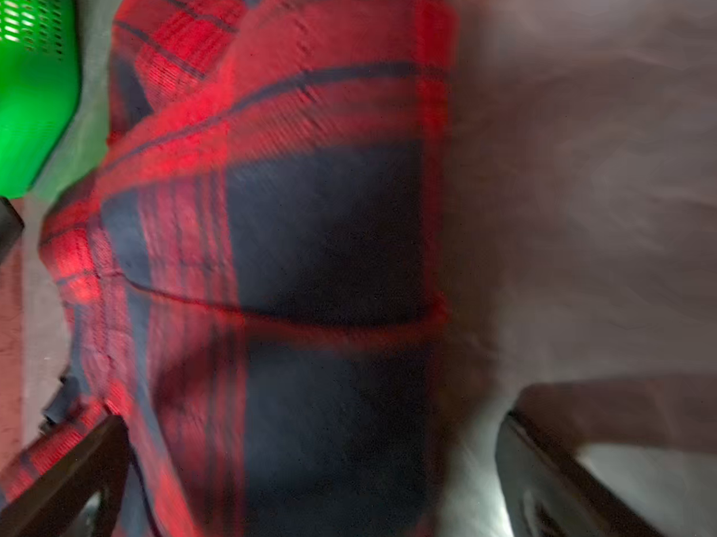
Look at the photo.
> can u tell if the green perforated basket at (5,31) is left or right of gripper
I'm going with left.
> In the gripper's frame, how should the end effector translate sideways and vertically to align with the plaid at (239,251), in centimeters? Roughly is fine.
You'd move 1 centimeter left and 4 centimeters up.
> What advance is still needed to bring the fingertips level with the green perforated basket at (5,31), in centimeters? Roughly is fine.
29 centimeters more.
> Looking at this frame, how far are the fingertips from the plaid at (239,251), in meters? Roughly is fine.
Roughly 0.05 meters.
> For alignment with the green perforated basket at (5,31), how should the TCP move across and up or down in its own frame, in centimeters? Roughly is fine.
You'd move 24 centimeters left and 7 centimeters up.
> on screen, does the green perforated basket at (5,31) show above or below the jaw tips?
In the image, the green perforated basket at (5,31) is above the jaw tips.
